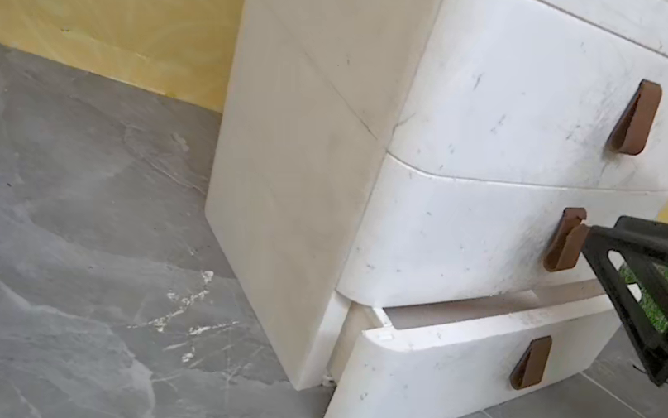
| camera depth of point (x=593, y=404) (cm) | 39 |
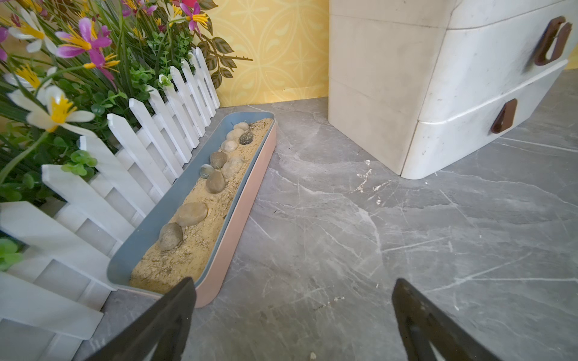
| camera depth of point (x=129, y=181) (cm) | 23 |
